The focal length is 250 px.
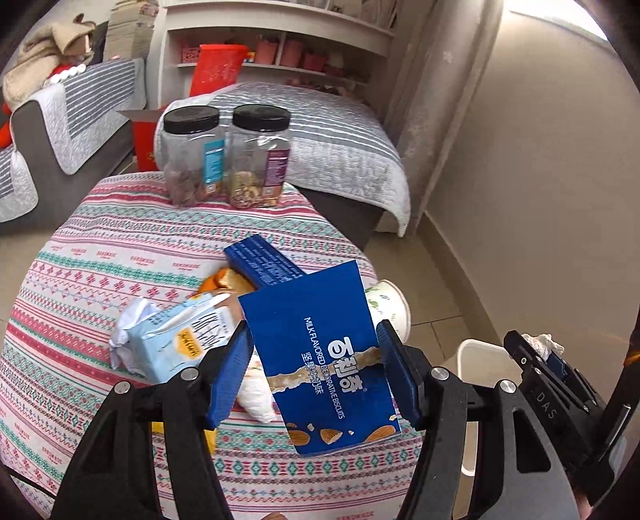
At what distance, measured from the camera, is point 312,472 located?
18.2 cm

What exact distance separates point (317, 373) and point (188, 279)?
25.5cm

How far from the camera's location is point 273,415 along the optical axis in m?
0.207

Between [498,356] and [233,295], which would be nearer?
[233,295]

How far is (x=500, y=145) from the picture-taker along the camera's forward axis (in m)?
0.543

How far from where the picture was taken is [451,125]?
1.796ft

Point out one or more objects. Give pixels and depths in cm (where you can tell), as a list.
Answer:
- patterned pink-and-green tablecloth (100,256)
- flat dark-blue cardboard biscuit box (320,360): 10.4 cm

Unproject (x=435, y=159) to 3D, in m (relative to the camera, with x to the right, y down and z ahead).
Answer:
(0.361, -0.317, 0.632)

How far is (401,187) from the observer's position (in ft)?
1.593

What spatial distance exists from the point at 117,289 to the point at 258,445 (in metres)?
0.260

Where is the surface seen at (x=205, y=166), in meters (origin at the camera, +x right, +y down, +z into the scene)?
(-0.174, -0.154, 0.340)

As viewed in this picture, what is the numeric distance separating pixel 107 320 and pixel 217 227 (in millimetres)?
216

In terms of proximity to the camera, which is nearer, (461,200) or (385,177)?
(385,177)

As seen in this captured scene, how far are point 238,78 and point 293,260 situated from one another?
1.169m

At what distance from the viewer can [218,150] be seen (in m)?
0.335

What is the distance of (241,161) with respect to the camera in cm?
35.1

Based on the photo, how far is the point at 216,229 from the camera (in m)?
0.355

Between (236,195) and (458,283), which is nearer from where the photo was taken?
(236,195)
